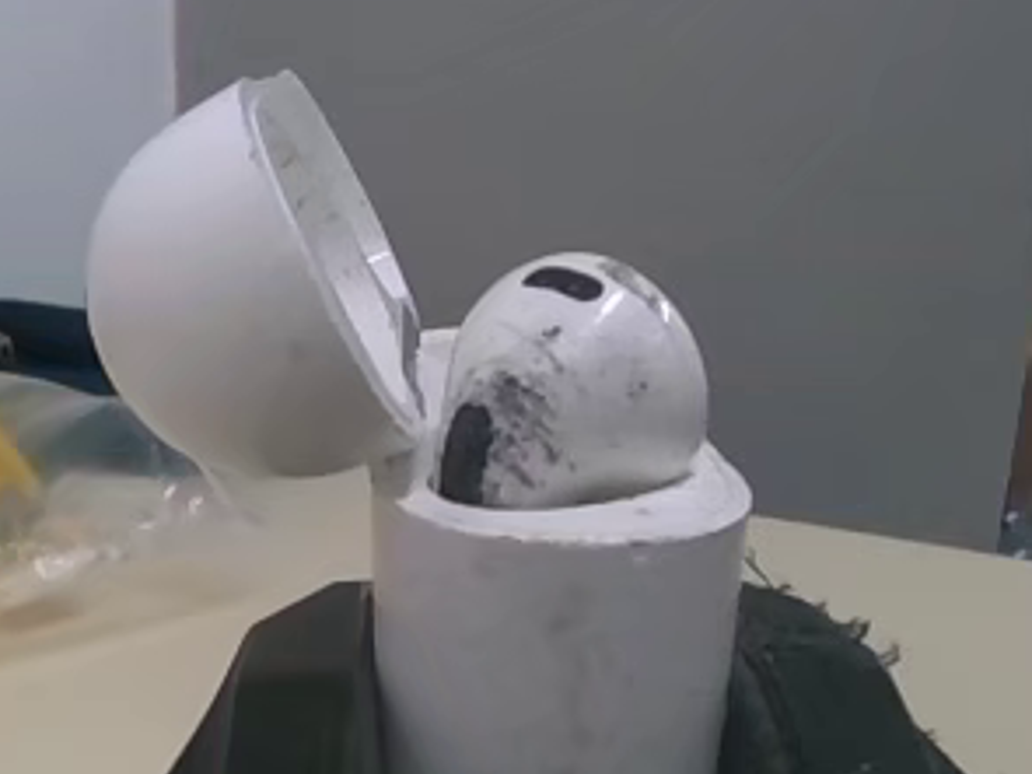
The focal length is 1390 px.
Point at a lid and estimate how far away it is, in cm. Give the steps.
Position in the image: (250, 295)
Edge pixels: (165, 128), (323, 471)
Apparent size = sqrt((323 - 165)^2 + (471 - 128)^2) = 378 px
True size: about 2.0 cm
Distance = focal length * true size / apparent size = 1390 * 2.0 / 378 = 7.4 cm
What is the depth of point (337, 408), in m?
0.072
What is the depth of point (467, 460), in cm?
7.2
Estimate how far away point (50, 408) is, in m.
0.549
